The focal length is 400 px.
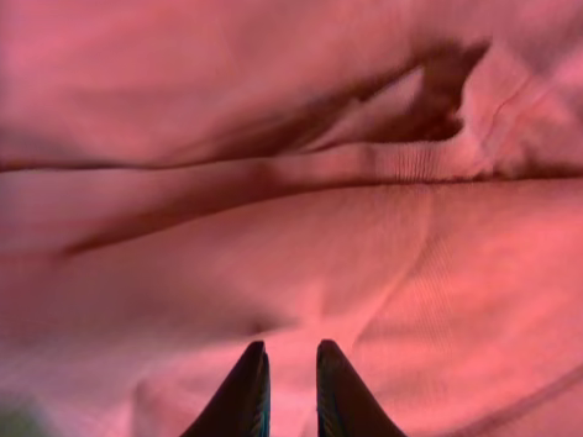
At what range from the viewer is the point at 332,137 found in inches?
4.86

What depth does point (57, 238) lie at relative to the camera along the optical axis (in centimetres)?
13.4

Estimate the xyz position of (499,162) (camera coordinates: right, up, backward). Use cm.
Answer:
(6.5, 1.8, -12.3)

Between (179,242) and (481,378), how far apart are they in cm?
11.5

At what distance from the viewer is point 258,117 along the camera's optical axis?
12.6 cm

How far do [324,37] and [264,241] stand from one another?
6.4 cm

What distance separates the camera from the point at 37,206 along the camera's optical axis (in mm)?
131

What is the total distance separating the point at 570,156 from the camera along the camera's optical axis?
122 mm

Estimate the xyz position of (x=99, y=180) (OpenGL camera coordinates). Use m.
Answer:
(-0.062, 0.012, -0.130)

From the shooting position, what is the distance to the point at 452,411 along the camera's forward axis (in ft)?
0.469

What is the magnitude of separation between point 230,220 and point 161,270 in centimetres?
2.9

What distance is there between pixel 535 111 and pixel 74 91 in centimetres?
14.1

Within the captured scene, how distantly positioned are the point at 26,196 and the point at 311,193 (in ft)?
0.305

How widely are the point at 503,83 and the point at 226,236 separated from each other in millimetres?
96

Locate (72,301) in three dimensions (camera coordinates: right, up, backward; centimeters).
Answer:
(-7.5, -2.8, -13.7)

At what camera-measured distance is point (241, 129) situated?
0.417 ft

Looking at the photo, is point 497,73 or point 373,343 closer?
point 497,73

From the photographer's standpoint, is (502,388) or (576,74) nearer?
(576,74)

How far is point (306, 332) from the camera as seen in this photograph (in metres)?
0.136

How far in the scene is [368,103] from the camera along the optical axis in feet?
0.391

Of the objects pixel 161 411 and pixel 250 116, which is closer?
pixel 250 116
